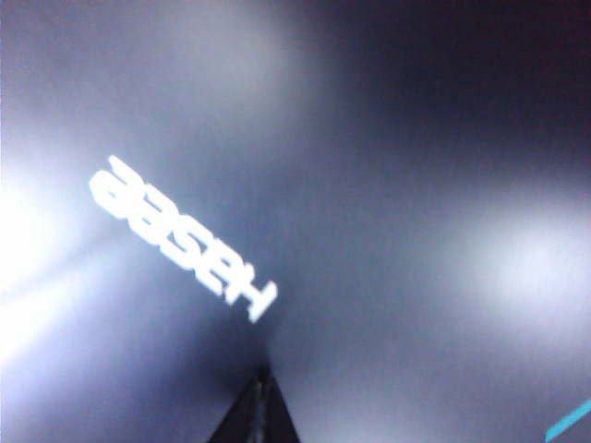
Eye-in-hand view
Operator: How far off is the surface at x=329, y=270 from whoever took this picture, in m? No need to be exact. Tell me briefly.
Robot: Somewhere near 0.09 meters.
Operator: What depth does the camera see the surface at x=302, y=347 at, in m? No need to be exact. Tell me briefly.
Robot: 0.10 meters, roughly.
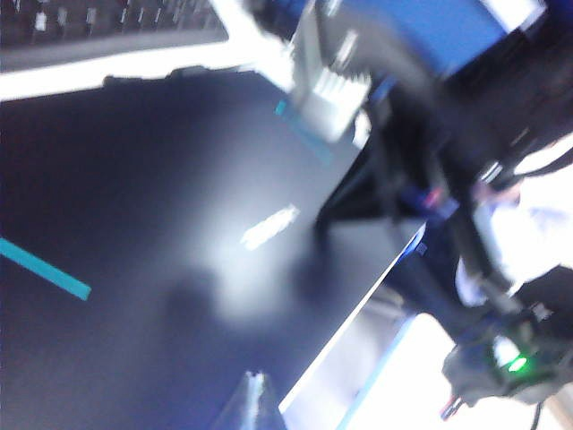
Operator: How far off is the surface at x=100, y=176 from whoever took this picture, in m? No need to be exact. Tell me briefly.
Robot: Somewhere near 0.25 meters.
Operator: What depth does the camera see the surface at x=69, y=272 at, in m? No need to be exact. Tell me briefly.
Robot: 0.22 meters, roughly.
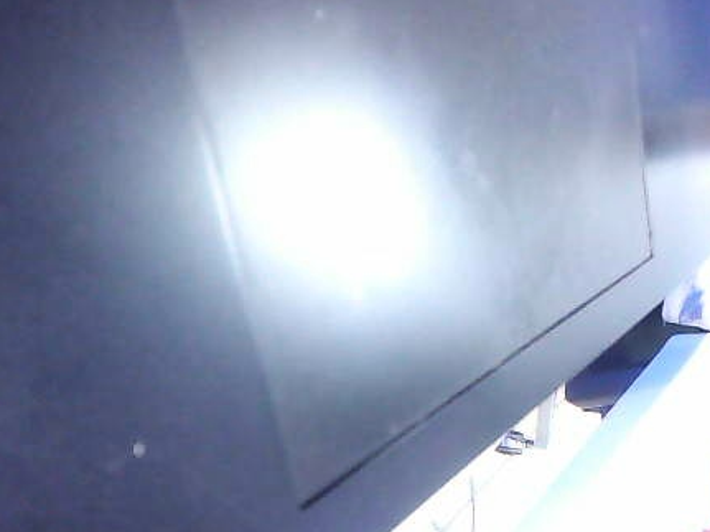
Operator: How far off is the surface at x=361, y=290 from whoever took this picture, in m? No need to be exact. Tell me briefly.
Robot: Somewhere near 0.09 meters.
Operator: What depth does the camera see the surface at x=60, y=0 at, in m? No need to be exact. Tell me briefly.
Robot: 0.06 meters, roughly.
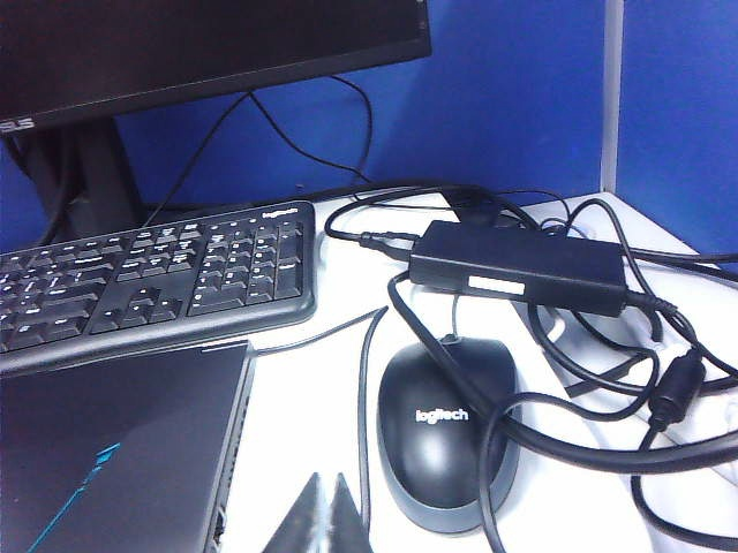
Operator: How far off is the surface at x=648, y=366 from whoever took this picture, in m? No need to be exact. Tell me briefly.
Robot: Somewhere near 0.33 meters.
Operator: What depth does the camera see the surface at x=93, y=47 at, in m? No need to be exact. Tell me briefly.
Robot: 0.36 meters, roughly.
